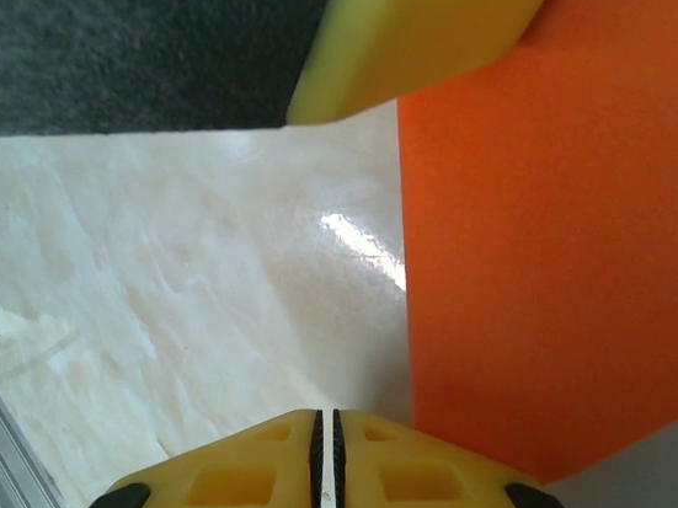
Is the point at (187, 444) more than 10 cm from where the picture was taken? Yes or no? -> Yes
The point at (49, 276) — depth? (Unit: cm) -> 16.9 cm
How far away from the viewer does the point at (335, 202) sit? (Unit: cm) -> 9.4 cm
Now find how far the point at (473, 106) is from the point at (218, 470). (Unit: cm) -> 6.7 cm
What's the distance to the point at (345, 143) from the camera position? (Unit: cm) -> 9.0 cm
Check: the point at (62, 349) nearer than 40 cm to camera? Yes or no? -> Yes
